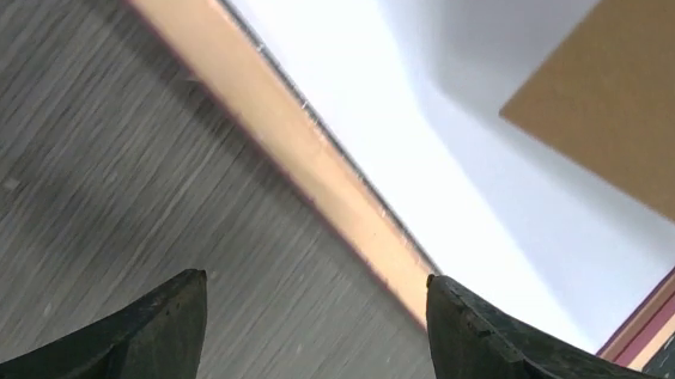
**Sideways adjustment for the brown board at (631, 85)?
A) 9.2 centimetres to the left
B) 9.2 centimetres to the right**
B

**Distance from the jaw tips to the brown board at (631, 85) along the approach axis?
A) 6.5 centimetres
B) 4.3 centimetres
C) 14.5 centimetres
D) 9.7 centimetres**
B

